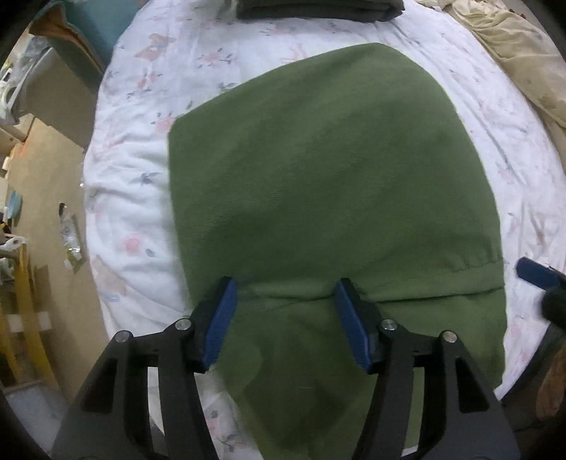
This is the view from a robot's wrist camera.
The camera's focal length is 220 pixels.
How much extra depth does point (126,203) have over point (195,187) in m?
0.027
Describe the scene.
A green piece of fabric, possibly clothing, lies on a white sheet with a small floral print. Two dark gripper fingers with blue tips reach over it from the bottom, and another blue-tipped gripper shows at the right edge. A cluttered floor is visible on the left.
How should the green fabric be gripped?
Pinch an edge gently and lift slowly.
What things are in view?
Green fabric, floral sheet, blue-tipped grippers, dark folded fabric, cream fabric, cluttered floor
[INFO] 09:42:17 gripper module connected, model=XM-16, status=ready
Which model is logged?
XM-16
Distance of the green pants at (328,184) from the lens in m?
0.116
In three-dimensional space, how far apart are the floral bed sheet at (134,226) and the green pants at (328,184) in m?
0.153
